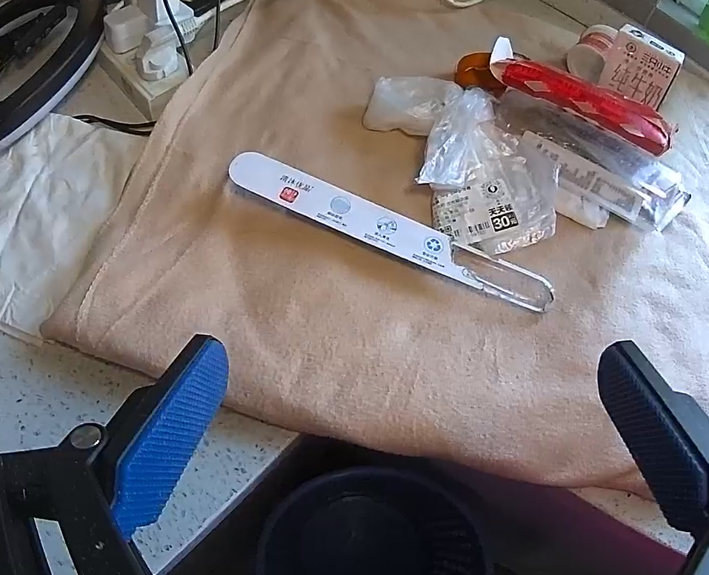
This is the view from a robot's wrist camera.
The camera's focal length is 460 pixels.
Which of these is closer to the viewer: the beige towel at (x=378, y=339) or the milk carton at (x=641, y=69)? beige towel
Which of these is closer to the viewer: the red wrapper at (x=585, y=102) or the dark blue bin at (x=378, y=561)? red wrapper
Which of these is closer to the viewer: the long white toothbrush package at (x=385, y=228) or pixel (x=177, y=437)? pixel (x=177, y=437)
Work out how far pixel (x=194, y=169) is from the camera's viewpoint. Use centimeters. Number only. 30.0
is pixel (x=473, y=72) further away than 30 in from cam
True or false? False
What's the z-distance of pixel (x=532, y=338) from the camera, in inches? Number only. 10.4
